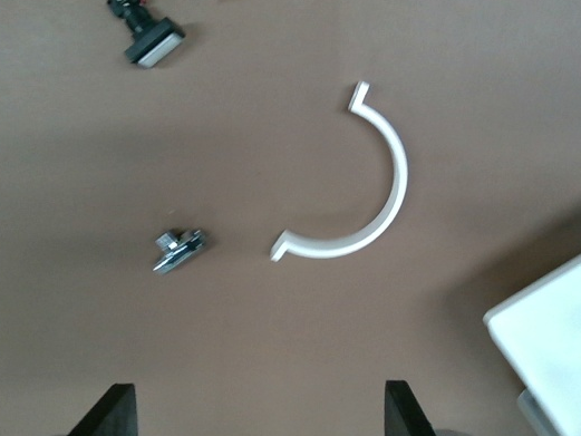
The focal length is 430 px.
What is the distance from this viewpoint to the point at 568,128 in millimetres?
427

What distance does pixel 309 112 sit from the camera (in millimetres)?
421

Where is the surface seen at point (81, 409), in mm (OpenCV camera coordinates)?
(-263, 242, 535)

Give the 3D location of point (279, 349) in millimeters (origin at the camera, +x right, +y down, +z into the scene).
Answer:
(-13, 156, 509)

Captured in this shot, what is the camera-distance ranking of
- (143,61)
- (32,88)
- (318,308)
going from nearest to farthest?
(143,61) → (32,88) → (318,308)

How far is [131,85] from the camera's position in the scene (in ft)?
1.352

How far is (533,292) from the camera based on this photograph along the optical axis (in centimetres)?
41.9

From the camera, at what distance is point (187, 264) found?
47.2cm

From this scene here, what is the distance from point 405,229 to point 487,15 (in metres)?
0.215

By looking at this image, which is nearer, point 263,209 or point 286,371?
point 263,209

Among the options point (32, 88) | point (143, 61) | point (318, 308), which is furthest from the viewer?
point (318, 308)

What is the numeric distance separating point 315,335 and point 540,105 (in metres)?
0.337

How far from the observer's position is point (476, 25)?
1.302 feet

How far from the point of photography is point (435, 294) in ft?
1.598

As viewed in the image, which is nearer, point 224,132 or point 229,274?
point 224,132

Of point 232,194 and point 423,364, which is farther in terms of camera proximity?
point 423,364

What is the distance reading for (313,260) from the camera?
1.548 feet

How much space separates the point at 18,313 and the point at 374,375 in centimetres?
42.5

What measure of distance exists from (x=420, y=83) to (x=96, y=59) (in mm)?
306

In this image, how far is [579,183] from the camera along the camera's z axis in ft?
1.462

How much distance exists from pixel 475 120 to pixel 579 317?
23.7 cm

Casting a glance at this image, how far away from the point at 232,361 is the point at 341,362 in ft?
0.431

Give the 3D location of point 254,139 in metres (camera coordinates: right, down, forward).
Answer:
(-0.035, -0.077, 0.429)
